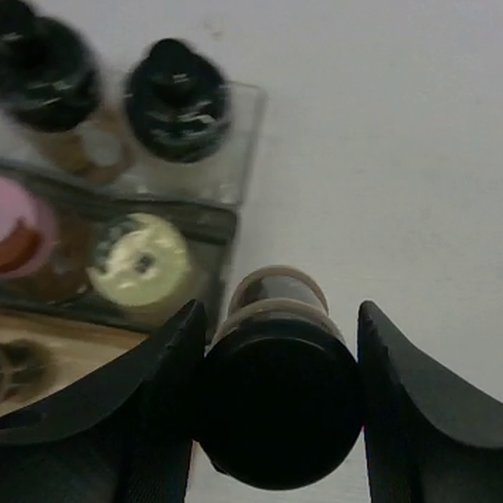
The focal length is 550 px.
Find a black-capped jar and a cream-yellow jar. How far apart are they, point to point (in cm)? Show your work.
Black-capped jar: at (278, 397), depth ≈ 12.3 cm
Cream-yellow jar: at (139, 264), depth ≈ 26.8 cm
Gap across the image ≈ 8.0 cm
Depth gap = 26.8 - 12.3 = 14.5 cm
Total distance = sqrt(gap across the image^2 + depth gap^2) = sqrt(8.0^2 + 14.5^2) = 16.6 cm
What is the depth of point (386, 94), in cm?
41.9
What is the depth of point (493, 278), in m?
0.404
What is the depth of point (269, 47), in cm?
41.5
